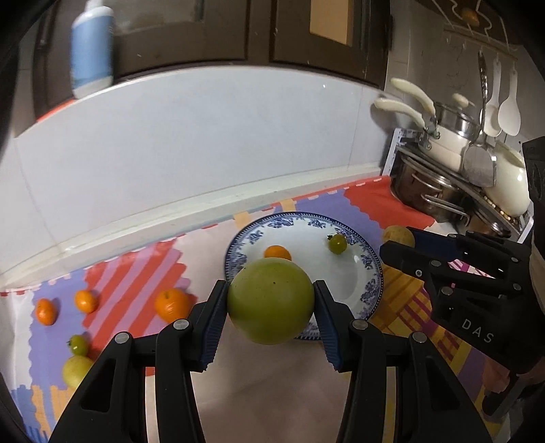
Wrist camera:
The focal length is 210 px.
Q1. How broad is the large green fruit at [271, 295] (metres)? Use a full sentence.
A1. To grasp the large green fruit at [271, 295], the gripper must open about 0.042 metres.

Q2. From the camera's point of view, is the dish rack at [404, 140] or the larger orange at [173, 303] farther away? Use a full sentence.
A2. In terms of distance to the camera, between the larger orange at [173, 303] and the dish rack at [404, 140] the larger belongs to the dish rack.

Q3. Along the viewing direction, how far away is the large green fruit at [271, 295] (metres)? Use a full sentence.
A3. From the lens, the large green fruit at [271, 295] is about 0.090 metres away.

